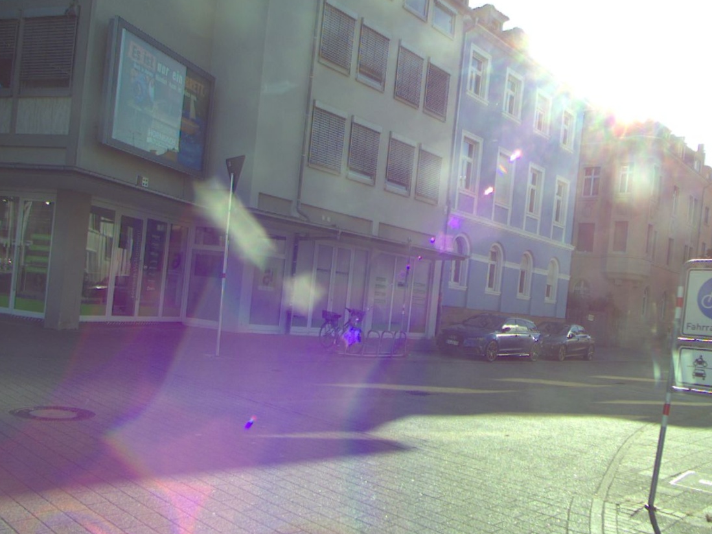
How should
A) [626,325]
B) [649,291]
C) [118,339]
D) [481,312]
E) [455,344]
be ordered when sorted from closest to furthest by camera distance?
[118,339]
[455,344]
[481,312]
[626,325]
[649,291]

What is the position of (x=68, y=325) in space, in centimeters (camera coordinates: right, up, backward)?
(-646, -127, -1458)

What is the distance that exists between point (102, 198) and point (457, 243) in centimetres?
1832

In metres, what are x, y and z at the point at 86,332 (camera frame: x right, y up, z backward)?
(-5.97, -1.42, -14.37)

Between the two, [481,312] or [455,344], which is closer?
[455,344]

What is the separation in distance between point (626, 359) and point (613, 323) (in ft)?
38.4

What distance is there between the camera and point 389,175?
22272 millimetres

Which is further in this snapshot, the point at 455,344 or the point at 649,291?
the point at 649,291

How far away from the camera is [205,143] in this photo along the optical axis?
59.7ft

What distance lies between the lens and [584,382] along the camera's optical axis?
1785 centimetres

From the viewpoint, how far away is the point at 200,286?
1861 centimetres

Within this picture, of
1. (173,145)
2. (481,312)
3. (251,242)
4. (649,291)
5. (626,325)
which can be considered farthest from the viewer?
(649,291)

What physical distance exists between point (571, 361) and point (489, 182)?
7.91 m

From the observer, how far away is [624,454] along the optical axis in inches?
309

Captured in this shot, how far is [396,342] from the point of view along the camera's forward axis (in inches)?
844

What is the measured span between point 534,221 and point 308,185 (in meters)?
14.4

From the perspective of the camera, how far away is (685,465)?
24.4 feet

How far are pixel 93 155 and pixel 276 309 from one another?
660cm

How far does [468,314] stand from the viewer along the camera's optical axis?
26.2 m

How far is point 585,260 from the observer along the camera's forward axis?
41.5 m

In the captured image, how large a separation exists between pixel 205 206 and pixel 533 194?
1917 centimetres

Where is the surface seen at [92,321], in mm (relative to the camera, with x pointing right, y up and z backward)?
(-6230, -1251, -15385)

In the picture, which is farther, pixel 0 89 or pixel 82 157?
pixel 0 89
